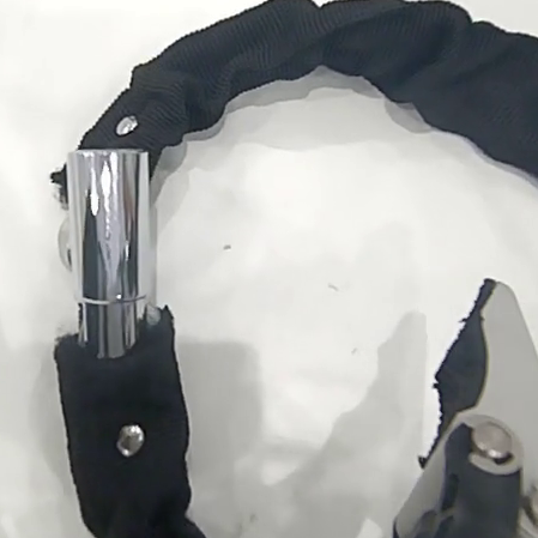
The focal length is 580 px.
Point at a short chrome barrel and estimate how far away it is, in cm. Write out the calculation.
Location: (109, 245)
Endpoints: (106, 149), (116, 357)
Apparent size = √((116 − 106)² + (357 − 149)²) = 208 px
Real size ≈ 4.7 cm
Depth = focal length × real size / apparent size = 580 × 4.7 / 208 = 13.1 cm
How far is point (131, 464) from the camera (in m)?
0.129
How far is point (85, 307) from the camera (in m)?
0.131
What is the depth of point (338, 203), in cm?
16.4
